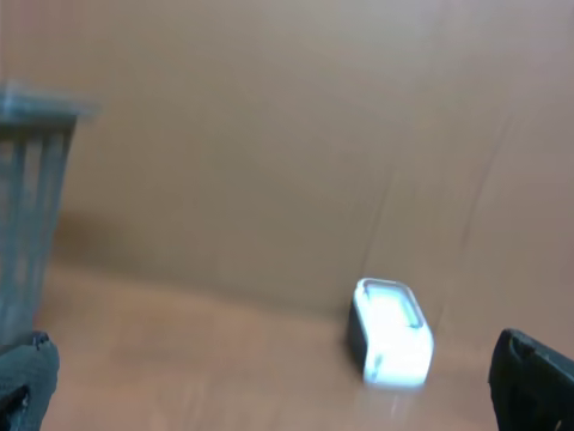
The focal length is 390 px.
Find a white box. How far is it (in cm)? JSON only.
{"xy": [394, 332], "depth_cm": 51.1}
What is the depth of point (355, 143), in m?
0.606
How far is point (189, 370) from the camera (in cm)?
45.7
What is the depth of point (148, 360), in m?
0.457
